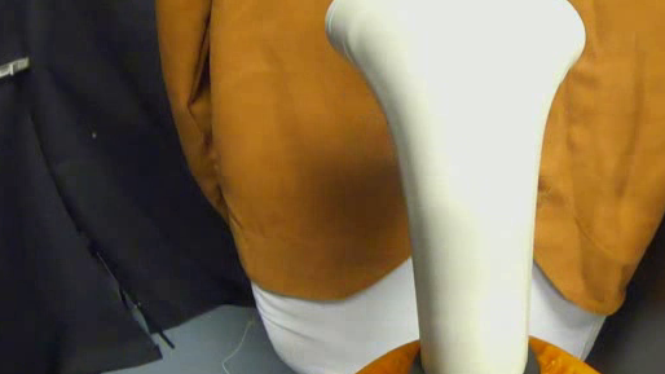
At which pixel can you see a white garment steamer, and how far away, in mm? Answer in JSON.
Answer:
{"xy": [463, 132], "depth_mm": 101}

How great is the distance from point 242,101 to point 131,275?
1079 millimetres

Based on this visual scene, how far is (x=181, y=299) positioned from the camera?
1206 mm

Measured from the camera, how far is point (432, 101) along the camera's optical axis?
10.4 centimetres

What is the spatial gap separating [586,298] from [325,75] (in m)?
0.292

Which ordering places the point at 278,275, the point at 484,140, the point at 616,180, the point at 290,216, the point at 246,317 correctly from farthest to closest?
the point at 246,317 → the point at 278,275 → the point at 290,216 → the point at 616,180 → the point at 484,140

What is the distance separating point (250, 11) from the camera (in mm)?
245

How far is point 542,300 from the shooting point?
0.321m

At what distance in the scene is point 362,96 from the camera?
0.869 ft

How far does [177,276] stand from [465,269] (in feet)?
3.793

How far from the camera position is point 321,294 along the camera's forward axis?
1.176 ft

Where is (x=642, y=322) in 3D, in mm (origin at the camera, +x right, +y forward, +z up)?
(265, 289, -152)

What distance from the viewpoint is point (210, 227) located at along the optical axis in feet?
3.130

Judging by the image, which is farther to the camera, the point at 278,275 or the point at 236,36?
the point at 278,275

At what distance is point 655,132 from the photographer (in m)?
0.224

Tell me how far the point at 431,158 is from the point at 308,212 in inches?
8.50

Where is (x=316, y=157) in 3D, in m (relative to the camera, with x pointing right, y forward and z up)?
(-0.012, 0.290, 0.023)

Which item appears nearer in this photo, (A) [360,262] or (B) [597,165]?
(B) [597,165]

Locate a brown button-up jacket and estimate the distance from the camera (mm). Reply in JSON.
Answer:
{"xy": [307, 25], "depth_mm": 246}
